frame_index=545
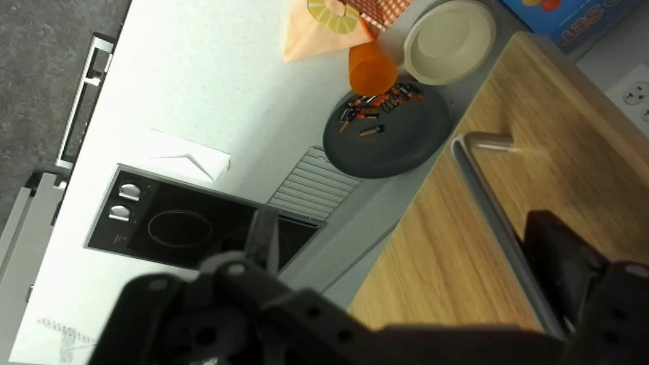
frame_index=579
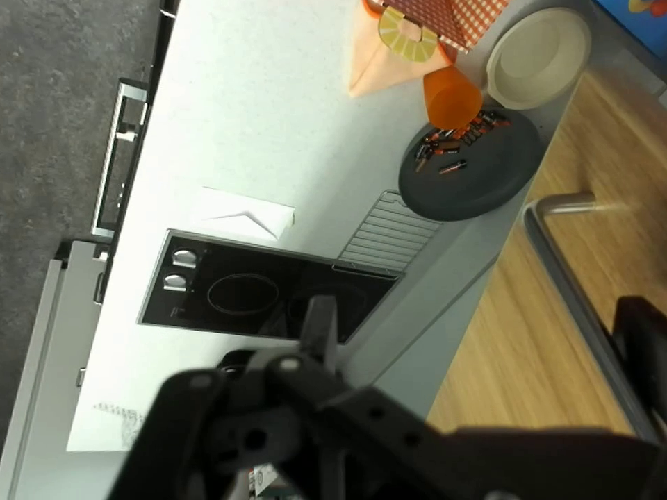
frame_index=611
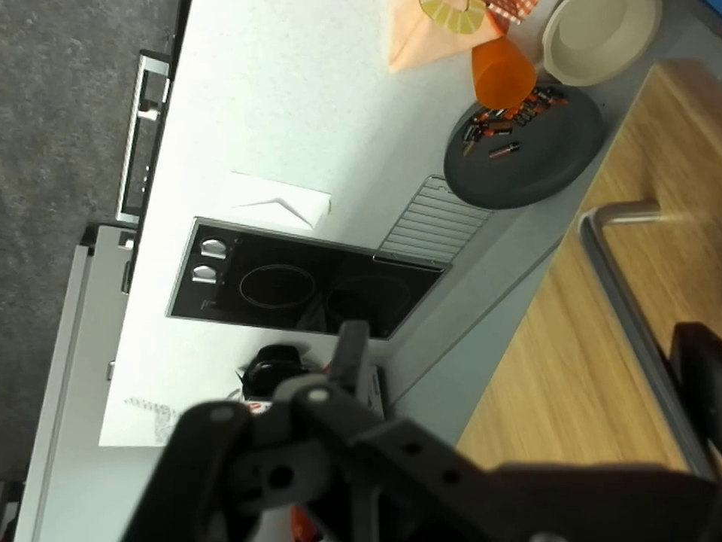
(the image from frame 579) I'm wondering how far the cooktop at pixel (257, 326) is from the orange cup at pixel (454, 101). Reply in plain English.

Measured in 3D, the distance from the orange cup at pixel (454, 101) to the cooktop at pixel (257, 326) is 728 mm.

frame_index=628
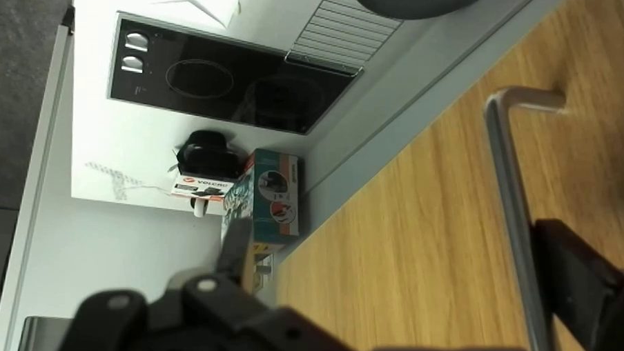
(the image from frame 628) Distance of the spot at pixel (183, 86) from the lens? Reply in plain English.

The camera is separated from the spot at pixel (183, 86) by 1135 mm.

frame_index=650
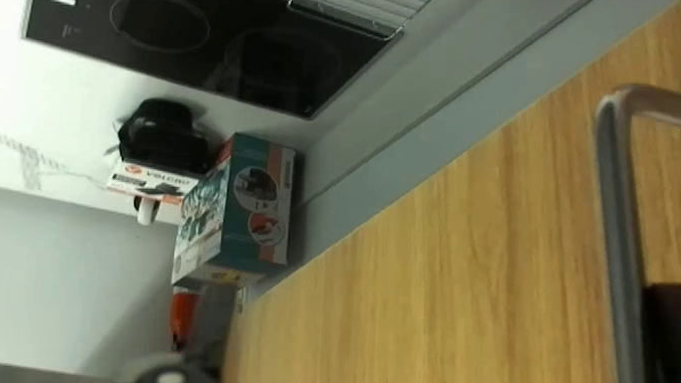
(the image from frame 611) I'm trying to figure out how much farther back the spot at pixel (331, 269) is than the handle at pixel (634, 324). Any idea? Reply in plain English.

The distance from the camera to the spot at pixel (331, 269) minus the distance to the handle at pixel (634, 324) comes out to 948 mm.

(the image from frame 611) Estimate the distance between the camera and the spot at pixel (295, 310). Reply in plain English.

The distance from the camera to the spot at pixel (295, 310) is 1209 mm.

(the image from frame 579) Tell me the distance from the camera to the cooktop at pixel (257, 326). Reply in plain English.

The cooktop at pixel (257, 326) is at a depth of 1220 mm.

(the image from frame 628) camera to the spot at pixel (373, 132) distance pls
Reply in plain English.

The camera is separated from the spot at pixel (373, 132) by 1135 mm.

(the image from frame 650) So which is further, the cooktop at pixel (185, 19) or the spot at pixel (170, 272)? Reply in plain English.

Of the cooktop at pixel (185, 19) and the spot at pixel (170, 272), the one sitting further away is the spot at pixel (170, 272).

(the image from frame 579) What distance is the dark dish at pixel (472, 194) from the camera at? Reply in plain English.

The z-distance from the camera to the dark dish at pixel (472, 194) is 954 mm.

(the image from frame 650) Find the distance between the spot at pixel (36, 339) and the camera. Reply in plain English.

The spot at pixel (36, 339) is at a depth of 1645 mm.

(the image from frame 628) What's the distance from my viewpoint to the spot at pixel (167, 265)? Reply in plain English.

The scene depth at the spot at pixel (167, 265) is 1761 mm.

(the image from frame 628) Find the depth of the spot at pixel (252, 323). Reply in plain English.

From where the picture was taken, the spot at pixel (252, 323) is about 95 mm away.

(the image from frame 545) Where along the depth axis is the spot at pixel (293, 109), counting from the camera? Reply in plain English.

The camera sees the spot at pixel (293, 109) at a depth of 856 mm.

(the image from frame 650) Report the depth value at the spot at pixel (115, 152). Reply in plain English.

The z-distance from the camera to the spot at pixel (115, 152) is 1508 mm.

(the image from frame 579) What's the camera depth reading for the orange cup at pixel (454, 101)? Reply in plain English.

The camera sees the orange cup at pixel (454, 101) at a depth of 720 mm.

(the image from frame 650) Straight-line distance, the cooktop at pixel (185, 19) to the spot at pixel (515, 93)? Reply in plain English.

Going straight from the cooktop at pixel (185, 19) to the spot at pixel (515, 93) covers 487 mm.

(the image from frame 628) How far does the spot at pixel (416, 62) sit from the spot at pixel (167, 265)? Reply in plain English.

A straight line from the spot at pixel (167, 265) to the spot at pixel (416, 62) would be 1165 mm long.

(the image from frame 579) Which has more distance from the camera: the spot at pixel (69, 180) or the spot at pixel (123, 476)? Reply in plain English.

Between the spot at pixel (123, 476) and the spot at pixel (69, 180), the greater distance from the camera belongs to the spot at pixel (69, 180).

